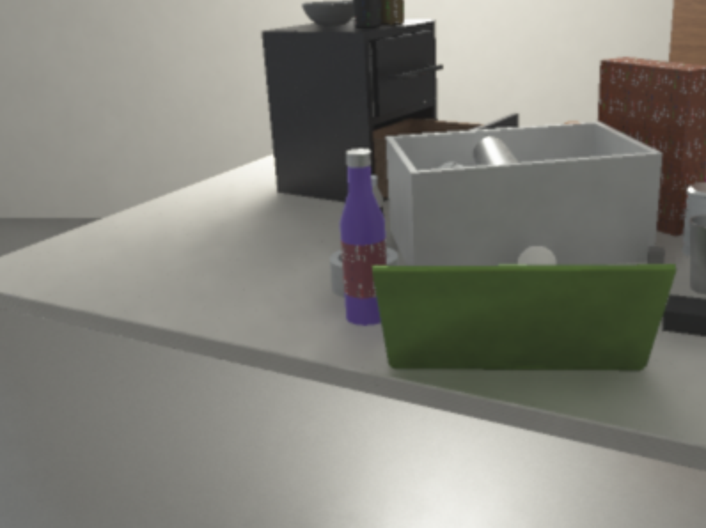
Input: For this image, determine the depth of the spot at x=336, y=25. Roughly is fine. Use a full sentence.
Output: In camera coordinates, the spot at x=336, y=25 has a depth of 1.7 meters.
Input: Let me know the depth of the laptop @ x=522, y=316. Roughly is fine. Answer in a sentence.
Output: The distance between the camera and the laptop @ x=522, y=316 comes out to 0.9 meters.
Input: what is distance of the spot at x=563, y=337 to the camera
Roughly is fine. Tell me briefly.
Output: The camera depth at the spot at x=563, y=337 is 0.9 meters.
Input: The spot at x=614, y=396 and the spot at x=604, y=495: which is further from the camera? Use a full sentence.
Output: Checking the spot at x=614, y=396 against the spot at x=604, y=495, the farther from the camera turns out to be the spot at x=604, y=495.
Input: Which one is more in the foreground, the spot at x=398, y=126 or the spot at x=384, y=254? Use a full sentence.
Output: Looking at the spot at x=398, y=126 and the spot at x=384, y=254, the camera sits closer to the spot at x=384, y=254.
